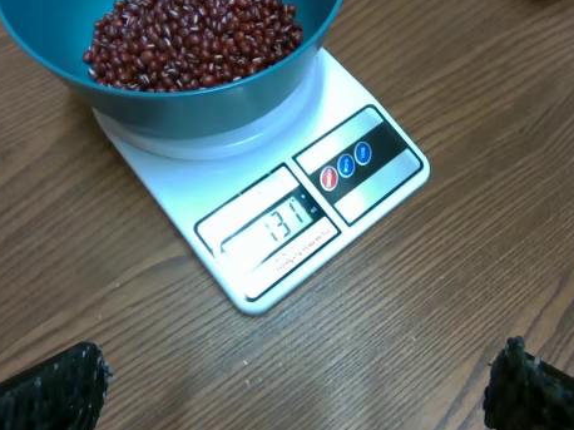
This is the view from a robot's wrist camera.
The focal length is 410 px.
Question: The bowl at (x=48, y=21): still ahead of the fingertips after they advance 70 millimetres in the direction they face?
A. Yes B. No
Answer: A

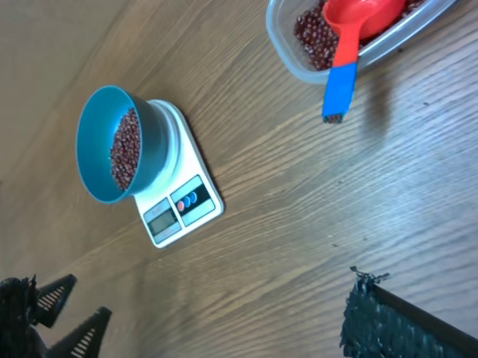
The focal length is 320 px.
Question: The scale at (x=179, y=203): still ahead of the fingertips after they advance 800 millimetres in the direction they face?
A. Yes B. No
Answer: B

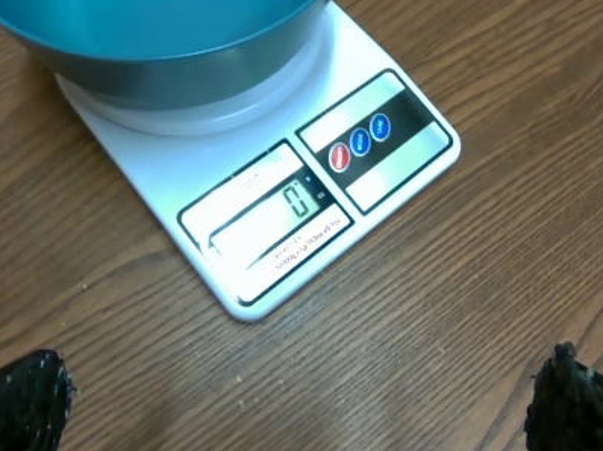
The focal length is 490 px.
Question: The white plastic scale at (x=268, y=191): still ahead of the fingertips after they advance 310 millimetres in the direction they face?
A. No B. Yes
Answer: A

